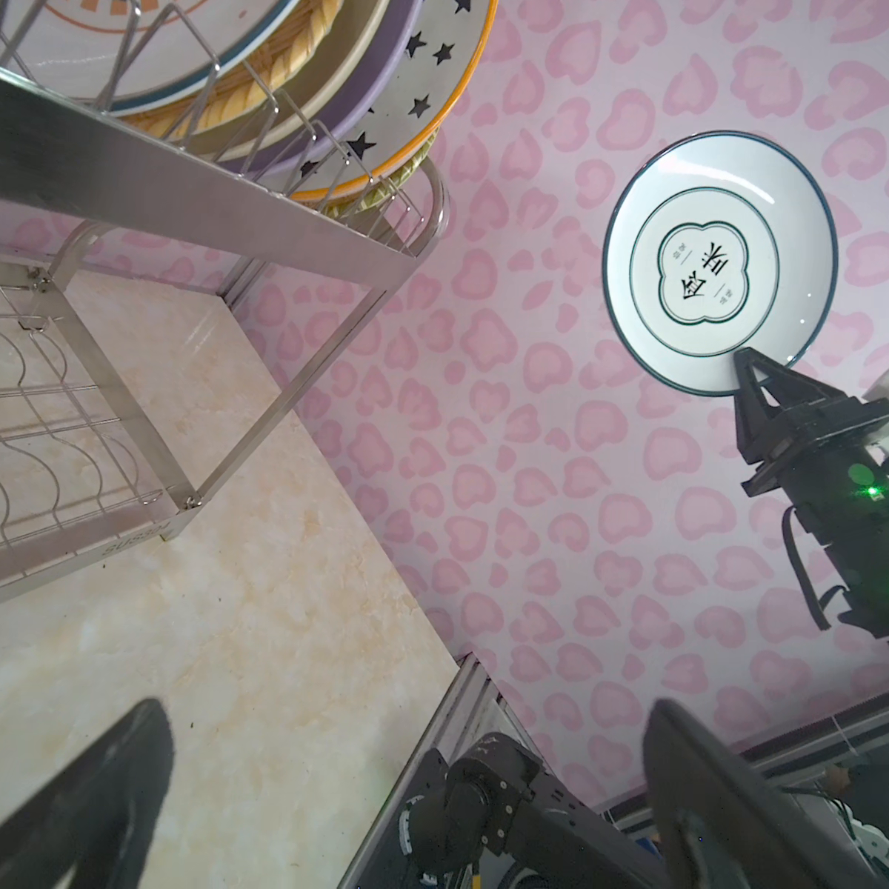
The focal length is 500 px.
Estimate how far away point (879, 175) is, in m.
0.570
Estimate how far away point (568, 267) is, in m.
0.709
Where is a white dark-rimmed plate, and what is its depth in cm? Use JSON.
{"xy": [719, 245], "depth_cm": 41.9}
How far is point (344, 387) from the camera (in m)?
0.870
